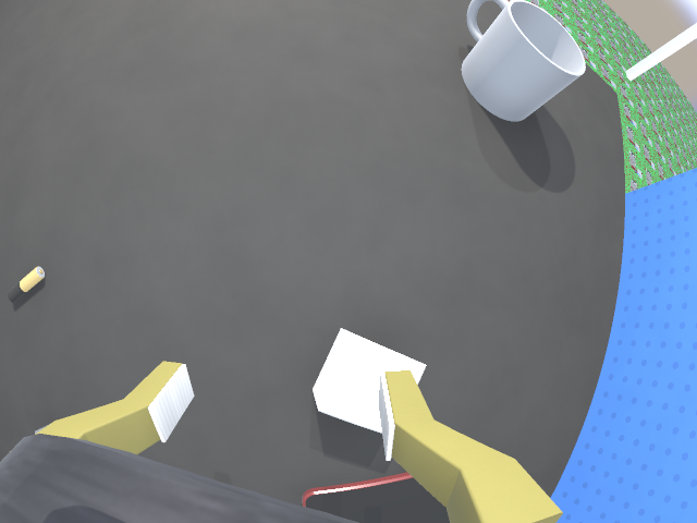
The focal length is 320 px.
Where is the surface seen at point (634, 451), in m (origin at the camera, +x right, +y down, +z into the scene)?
(0.455, 0.302, 0.297)

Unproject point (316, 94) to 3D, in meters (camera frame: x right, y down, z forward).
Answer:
(-0.025, -0.130, 0.226)

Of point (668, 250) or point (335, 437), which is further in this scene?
point (668, 250)

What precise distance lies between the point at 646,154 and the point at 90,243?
9.842 ft

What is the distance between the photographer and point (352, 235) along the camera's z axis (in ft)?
0.71

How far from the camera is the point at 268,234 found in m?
0.21

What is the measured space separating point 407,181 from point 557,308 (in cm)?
17.6

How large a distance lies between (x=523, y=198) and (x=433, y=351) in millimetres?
155

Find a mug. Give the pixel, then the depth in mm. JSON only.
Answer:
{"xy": [516, 63], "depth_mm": 194}

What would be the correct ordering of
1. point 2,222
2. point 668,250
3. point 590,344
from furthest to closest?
point 668,250
point 590,344
point 2,222

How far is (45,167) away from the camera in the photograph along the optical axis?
176 millimetres

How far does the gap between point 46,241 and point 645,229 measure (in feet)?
2.88

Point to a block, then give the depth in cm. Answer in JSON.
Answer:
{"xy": [357, 379], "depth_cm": 16.0}

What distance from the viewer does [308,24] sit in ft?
0.77

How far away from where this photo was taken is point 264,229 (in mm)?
206

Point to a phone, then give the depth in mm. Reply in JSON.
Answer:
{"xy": [378, 501], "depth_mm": 187}

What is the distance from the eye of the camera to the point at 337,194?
0.22m

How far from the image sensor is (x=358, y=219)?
0.22m

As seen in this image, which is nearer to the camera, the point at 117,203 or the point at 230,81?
the point at 117,203

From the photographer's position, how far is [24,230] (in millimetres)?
167

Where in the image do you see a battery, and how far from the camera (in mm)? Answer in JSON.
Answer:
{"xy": [26, 283], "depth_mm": 156}
